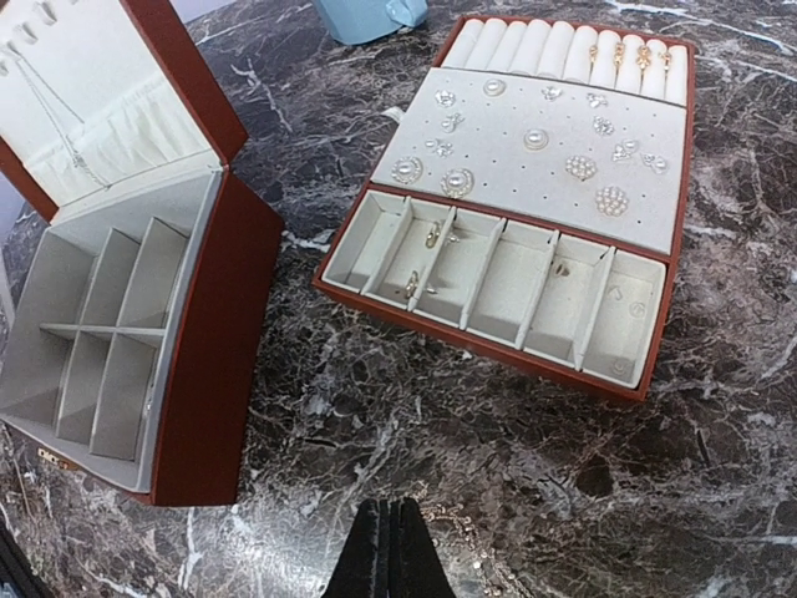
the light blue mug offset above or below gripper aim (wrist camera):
up 161 mm
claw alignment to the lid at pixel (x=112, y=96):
left 163 mm, then up 111 mm
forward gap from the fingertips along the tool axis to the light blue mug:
290 mm
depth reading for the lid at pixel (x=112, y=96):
197 mm
